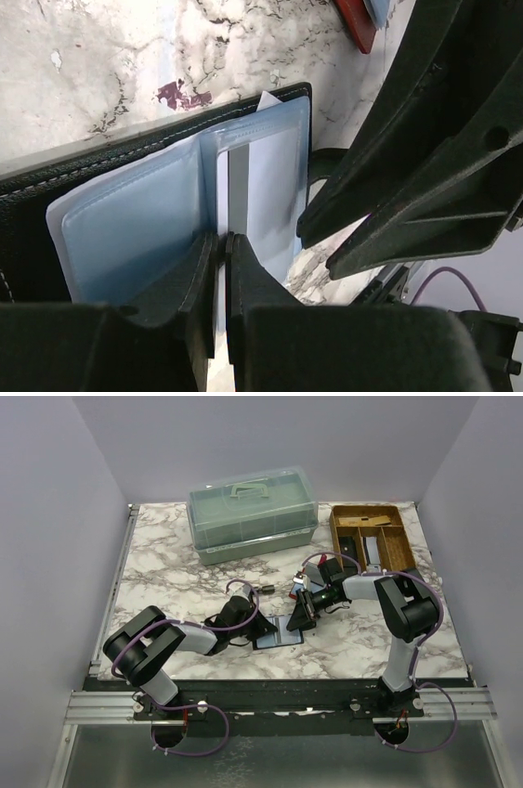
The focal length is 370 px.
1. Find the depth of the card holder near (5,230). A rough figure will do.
Roughly 92 mm from the viewpoint.
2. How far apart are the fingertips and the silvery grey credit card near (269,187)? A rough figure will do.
About 36 mm straight-line.
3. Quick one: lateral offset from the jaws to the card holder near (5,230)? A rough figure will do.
Close to 53 mm left.
